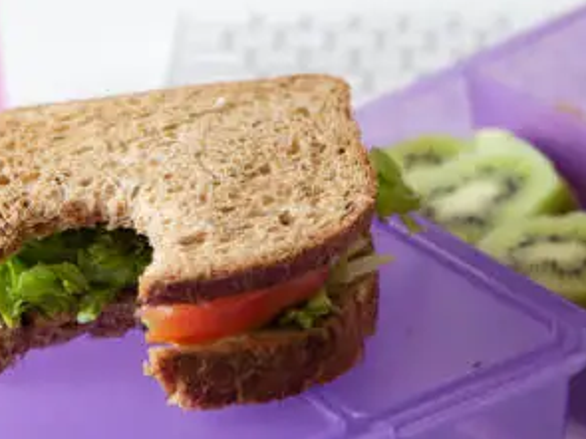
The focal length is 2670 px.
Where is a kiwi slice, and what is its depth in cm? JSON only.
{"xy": [493, 187], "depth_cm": 82.4}
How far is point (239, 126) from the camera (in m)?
0.795
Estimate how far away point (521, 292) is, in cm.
75.1
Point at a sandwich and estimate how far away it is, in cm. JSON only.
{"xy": [173, 235], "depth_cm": 71.8}
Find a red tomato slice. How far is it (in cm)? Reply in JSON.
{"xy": [229, 312], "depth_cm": 70.3}
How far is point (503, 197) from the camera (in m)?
0.819
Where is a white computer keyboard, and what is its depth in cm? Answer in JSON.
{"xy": [332, 44], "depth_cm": 103.6}
